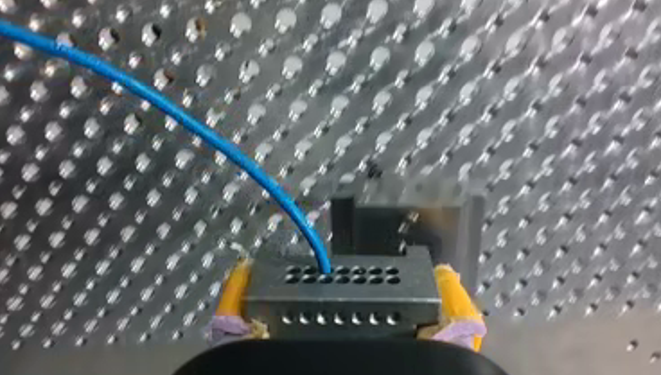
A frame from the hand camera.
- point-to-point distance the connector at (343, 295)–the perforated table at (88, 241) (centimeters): 22.3
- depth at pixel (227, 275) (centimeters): 29.7
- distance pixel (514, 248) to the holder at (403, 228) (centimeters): 15.5
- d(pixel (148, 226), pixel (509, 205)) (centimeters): 18.6
